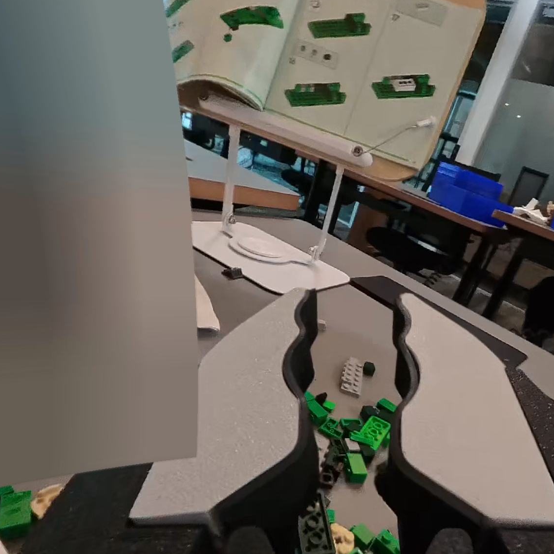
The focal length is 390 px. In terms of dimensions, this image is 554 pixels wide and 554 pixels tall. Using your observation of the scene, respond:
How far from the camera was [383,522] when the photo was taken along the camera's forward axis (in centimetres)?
19.1

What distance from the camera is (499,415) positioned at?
0.070 m

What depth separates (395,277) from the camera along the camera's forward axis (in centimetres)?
63.5

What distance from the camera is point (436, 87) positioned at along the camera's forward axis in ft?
1.442

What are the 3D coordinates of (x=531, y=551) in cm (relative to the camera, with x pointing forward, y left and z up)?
(4.7, -3.7, -4.0)

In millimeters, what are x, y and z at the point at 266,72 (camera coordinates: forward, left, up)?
(474, 2, 221)

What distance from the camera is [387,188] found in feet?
6.260

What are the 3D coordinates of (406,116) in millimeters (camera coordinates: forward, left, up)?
(448, -151, 179)

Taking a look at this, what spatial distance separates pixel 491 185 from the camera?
1.844 meters

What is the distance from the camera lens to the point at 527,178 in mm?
2258

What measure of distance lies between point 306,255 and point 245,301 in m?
0.207

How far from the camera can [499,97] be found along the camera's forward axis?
11.408 ft

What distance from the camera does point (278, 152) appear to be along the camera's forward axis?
2.548 m
